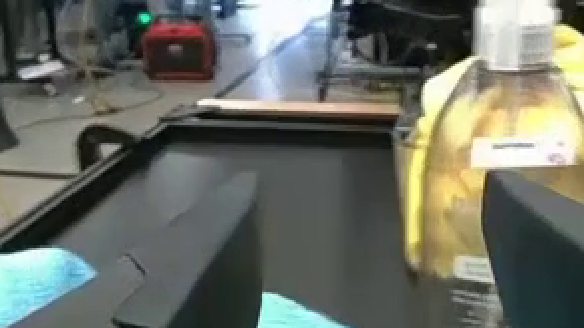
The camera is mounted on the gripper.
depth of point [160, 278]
Depth: 2.8 in.
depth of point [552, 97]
Depth: 9.8 in.
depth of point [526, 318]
Depth: 3.6 in.
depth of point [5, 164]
Depth: 130.5 in.
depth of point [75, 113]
Depth: 159.4 in.
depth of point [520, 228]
Depth: 3.6 in.
